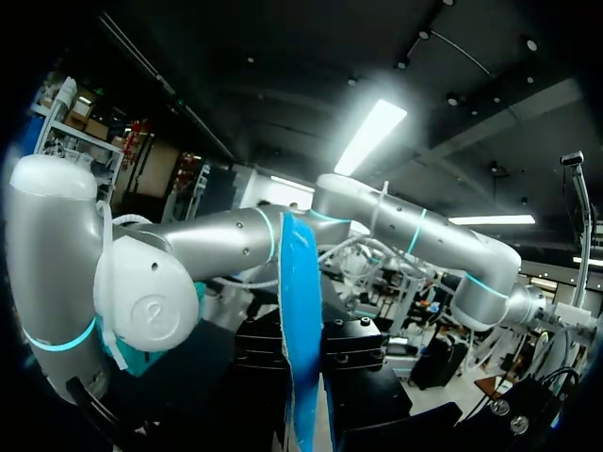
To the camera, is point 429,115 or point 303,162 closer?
point 429,115

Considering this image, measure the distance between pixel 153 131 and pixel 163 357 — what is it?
146.71 inches

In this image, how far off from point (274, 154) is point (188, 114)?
2081 mm

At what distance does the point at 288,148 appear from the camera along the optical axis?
11.763 ft

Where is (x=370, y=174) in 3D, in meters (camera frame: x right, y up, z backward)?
(1.214, 1.077, -3.558)

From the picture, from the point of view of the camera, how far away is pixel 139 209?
2719 mm

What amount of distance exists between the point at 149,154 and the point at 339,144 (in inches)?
132.63

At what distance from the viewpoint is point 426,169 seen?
8.588ft

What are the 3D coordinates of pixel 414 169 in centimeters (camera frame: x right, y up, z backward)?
(172.1, 100.1, -276.5)

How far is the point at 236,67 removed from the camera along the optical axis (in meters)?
1.69

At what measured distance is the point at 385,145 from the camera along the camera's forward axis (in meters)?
2.52

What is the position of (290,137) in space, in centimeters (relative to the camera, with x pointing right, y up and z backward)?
(-28.3, 161.6, -318.1)

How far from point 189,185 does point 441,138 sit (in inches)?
167.24

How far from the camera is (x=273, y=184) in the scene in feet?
14.46

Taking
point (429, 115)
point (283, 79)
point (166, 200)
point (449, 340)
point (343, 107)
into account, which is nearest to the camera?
point (449, 340)

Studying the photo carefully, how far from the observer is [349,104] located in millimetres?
1976

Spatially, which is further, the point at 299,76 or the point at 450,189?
the point at 450,189

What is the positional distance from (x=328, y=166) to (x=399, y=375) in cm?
369.9

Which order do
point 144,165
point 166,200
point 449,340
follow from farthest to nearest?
point 166,200, point 144,165, point 449,340

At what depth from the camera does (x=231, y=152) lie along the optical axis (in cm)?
407.3

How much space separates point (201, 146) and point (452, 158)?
4761mm

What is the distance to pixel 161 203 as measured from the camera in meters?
3.26
